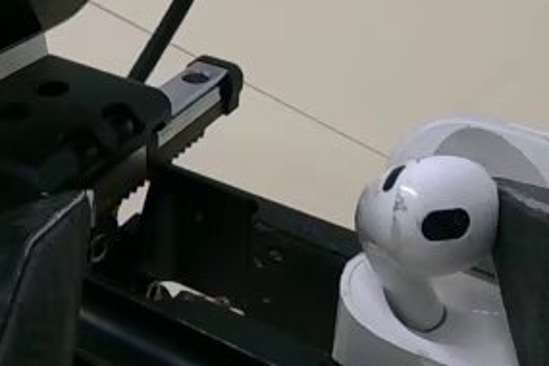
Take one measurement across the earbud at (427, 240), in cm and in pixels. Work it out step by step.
True size ~ 1.8 cm
Endpoints: (374, 267), (498, 205)
Size in the image = sqrt((498 - 374)**2 + (267 - 205)**2) = 139 px
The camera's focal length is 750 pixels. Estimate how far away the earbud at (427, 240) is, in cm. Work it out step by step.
Depth = focal length * true size / size in the image = 750 * 1.8 / 139 = 9.7 cm
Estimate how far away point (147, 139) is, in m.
0.142
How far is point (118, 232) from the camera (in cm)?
14.6
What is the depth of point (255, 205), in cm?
13.7
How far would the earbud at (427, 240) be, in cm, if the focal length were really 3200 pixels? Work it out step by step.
Depth = focal length * true size / size in the image = 3200 * 1.8 / 139 = 41.4 cm
